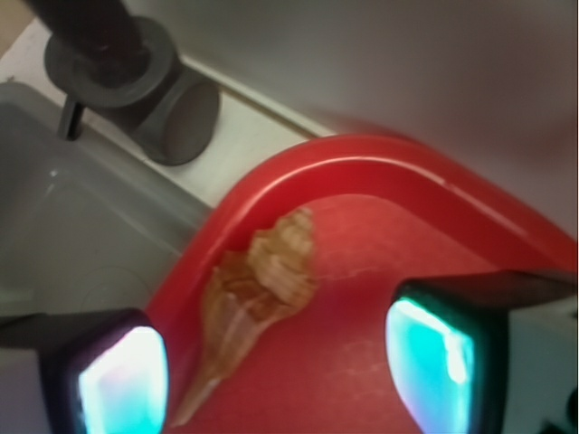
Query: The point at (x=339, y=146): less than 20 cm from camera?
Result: yes
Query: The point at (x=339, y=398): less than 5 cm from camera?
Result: no
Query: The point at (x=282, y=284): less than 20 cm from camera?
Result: yes
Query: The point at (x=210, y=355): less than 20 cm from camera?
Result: yes
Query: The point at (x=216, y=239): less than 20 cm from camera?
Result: yes
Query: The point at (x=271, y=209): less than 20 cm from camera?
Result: yes
